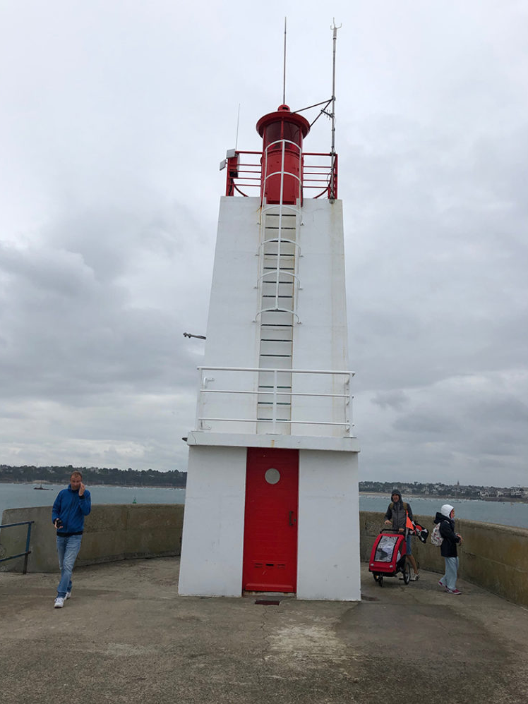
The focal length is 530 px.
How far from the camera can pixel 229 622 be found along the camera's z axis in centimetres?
701

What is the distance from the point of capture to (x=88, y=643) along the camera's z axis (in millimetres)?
5971

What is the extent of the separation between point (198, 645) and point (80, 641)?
1.36 meters

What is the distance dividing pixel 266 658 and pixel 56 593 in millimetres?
4422

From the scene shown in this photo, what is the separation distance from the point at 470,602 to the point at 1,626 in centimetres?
719

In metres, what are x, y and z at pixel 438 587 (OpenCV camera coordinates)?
(3.36, 4.53, 10.14)

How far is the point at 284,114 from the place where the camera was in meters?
12.0

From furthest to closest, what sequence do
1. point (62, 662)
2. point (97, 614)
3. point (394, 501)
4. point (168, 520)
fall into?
point (168, 520), point (394, 501), point (97, 614), point (62, 662)

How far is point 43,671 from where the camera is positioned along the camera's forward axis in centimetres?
511

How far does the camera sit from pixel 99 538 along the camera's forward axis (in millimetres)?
11776

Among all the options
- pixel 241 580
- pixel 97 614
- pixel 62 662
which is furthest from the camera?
pixel 241 580

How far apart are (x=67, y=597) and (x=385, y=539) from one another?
579 cm

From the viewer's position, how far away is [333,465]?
30.0 ft

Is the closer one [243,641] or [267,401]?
[243,641]

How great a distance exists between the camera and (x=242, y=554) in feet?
28.9

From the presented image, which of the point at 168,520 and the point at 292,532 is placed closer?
the point at 292,532

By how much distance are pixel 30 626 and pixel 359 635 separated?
13.5 ft

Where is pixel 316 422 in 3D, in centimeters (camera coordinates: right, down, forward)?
(94, 125, 936)

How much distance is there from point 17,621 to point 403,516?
7.08 metres

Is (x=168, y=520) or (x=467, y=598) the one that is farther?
(x=168, y=520)

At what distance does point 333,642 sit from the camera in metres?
6.32

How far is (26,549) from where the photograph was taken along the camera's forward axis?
35.4 ft

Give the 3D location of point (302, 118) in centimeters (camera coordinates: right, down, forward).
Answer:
(89, -538, 1210)
